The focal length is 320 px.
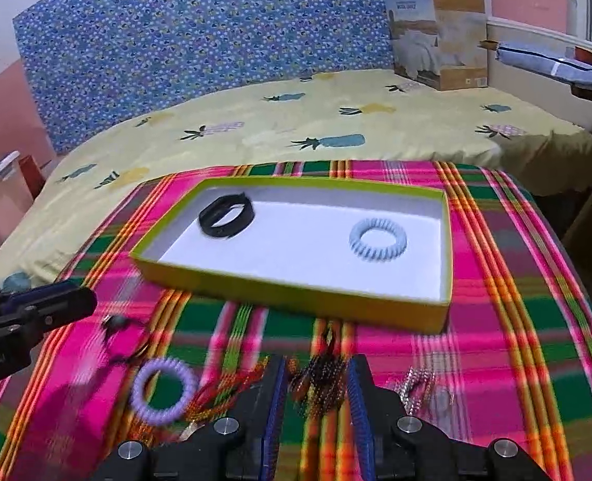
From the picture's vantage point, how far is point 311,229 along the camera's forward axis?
31.6 centimetres

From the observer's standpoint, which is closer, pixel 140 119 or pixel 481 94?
pixel 481 94

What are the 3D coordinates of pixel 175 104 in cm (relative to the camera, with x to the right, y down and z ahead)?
(-55.1, -63.6, 130.0)

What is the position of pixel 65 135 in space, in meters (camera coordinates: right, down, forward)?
(-1.097, -0.541, 1.180)

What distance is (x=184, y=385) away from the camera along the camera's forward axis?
0.191 m

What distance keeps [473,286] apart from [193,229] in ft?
0.950

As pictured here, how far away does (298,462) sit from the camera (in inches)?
5.81

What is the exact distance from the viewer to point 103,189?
0.711 m

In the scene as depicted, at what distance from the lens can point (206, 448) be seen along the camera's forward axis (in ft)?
0.206

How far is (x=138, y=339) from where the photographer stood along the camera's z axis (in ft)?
0.770

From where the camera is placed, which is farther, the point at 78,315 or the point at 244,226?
the point at 244,226

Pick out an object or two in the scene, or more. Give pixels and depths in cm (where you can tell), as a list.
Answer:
- shallow yellow-green cardboard tray (265, 293): 23.4 cm
- lilac spiral hair tie (161, 393)

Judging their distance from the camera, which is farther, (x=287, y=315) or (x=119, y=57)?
(x=119, y=57)

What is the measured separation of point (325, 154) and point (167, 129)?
2.290 ft

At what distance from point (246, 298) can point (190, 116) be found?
1.090 metres

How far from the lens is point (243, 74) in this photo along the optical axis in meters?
1.311

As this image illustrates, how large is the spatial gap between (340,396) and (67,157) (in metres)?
1.484

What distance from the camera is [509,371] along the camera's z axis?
0.167m
